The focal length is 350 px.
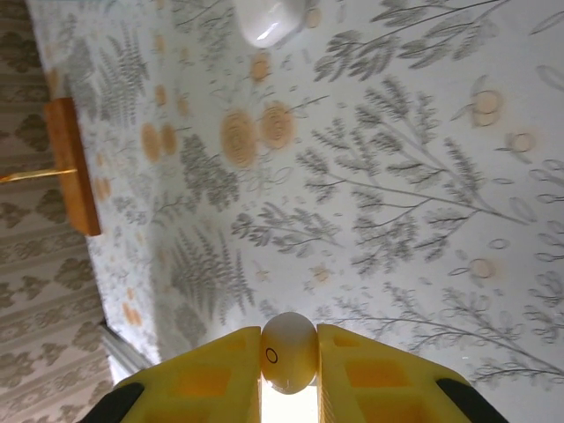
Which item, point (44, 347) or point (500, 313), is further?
point (44, 347)

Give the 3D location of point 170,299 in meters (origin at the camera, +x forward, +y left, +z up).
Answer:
(0.411, 0.137, -0.105)

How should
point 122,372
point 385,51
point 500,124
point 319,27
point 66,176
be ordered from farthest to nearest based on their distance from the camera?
point 122,372 → point 66,176 → point 319,27 → point 385,51 → point 500,124

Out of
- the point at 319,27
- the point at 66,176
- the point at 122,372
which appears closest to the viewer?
the point at 319,27

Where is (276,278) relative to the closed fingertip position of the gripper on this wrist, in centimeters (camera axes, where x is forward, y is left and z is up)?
(16.2, 0.7, -1.4)

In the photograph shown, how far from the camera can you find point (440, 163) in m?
0.151

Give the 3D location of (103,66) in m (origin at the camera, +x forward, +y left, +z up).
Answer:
(0.394, 0.210, 0.168)

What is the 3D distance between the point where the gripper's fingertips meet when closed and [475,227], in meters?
0.101

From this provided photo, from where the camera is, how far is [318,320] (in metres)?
0.232

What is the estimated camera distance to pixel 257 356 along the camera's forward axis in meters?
0.073

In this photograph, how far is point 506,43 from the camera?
0.408ft

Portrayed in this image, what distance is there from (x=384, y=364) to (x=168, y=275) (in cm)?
36.3

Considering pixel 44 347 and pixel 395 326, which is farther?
pixel 44 347

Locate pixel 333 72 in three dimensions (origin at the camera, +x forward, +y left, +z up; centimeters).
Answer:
(17.9, -2.6, 7.2)

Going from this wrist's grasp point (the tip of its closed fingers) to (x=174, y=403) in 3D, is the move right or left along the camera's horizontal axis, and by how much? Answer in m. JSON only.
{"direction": "left", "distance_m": 0.020}

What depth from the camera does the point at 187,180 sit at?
12.38 inches

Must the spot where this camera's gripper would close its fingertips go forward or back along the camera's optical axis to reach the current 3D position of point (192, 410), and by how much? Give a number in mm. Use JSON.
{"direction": "back", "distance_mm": 35}

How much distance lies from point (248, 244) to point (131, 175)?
217mm

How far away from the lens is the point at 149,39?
305 millimetres

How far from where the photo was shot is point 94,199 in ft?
1.764

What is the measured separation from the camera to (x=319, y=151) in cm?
19.8

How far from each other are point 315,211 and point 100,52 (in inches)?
13.47

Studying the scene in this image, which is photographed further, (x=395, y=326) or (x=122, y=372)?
(x=122, y=372)

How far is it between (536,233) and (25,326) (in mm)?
808

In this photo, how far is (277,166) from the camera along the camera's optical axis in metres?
0.226

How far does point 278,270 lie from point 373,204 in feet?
0.325

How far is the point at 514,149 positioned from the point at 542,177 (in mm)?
14
